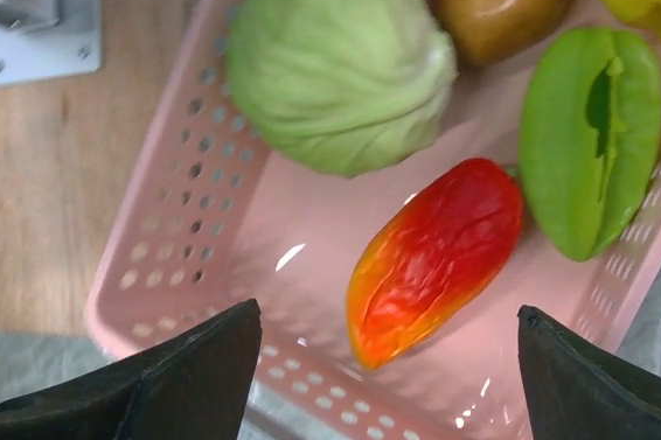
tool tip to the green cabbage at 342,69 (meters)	0.10
